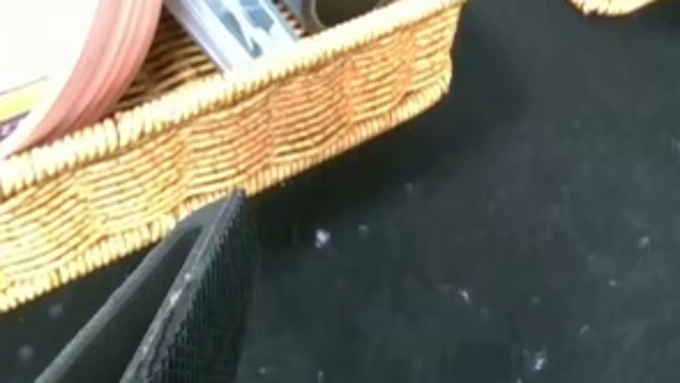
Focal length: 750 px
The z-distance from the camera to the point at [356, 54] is 252mm.
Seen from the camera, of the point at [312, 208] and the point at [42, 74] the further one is the point at [312, 208].
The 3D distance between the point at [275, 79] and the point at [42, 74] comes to 68mm.
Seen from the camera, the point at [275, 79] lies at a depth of 236mm.
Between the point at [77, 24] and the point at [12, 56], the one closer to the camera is the point at [77, 24].
